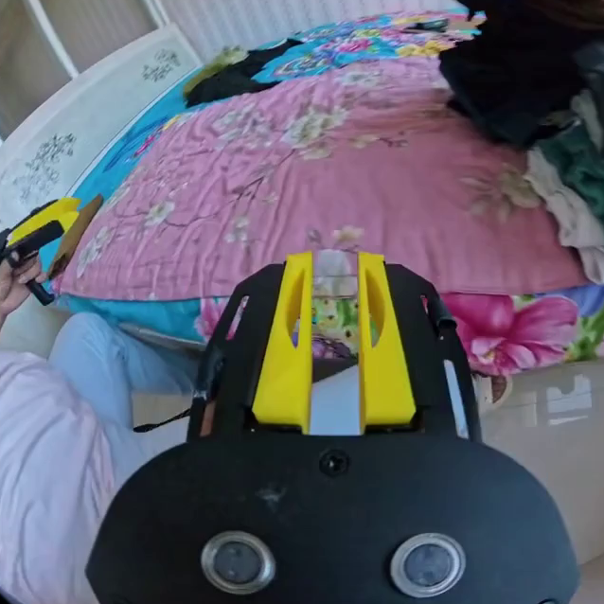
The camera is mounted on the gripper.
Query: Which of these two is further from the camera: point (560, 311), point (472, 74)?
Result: point (472, 74)
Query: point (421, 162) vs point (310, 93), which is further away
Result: point (310, 93)
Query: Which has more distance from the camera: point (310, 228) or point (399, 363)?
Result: point (310, 228)
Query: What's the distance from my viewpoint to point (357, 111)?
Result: 52.5 cm
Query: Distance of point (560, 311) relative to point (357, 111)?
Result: 59.7 cm
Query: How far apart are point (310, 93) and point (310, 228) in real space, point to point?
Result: 54.5 cm
